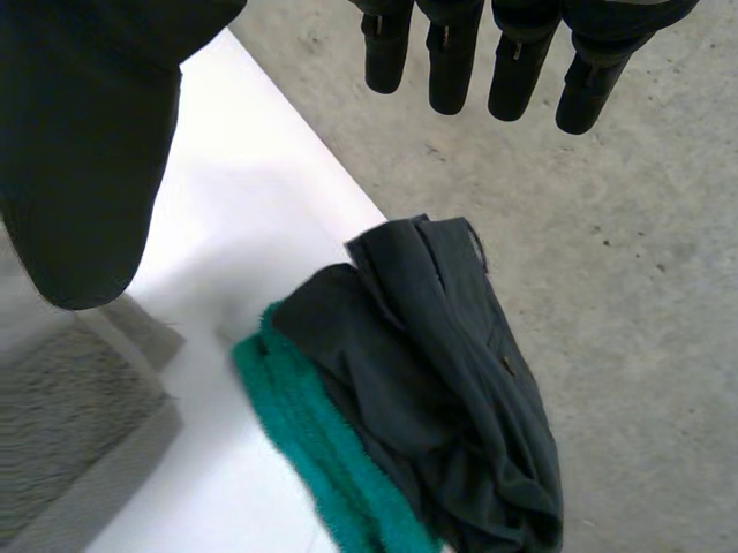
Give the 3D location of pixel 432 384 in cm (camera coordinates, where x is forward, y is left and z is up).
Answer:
(25.0, -3.7, -6.1)

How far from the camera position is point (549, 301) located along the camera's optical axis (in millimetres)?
626

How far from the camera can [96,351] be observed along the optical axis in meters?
0.215

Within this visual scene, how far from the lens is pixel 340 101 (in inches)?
23.43

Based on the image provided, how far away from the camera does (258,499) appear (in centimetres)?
23.6

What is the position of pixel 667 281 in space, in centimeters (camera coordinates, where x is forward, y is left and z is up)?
(57.6, -38.7, -1.1)

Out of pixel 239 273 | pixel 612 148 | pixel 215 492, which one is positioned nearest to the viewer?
pixel 215 492

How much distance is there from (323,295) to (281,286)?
0.106 metres

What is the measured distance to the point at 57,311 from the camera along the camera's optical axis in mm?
211

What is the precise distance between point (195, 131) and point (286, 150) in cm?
13.7

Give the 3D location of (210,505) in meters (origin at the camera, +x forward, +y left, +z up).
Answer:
(0.215, 0.074, -0.111)

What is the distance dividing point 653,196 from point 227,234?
19.61 inches

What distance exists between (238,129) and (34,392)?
0.324 m

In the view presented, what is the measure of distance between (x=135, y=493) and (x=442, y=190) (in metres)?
0.502

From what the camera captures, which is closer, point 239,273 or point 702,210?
point 239,273

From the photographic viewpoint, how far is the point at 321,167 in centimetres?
56.1

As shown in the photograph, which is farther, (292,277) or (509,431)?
(292,277)

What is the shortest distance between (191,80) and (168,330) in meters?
0.287

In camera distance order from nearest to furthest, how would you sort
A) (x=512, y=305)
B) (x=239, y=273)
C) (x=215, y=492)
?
(x=215, y=492), (x=239, y=273), (x=512, y=305)

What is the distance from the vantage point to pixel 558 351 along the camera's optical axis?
652 millimetres

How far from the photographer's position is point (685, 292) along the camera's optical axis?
575mm

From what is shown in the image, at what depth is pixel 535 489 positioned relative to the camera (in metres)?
0.234
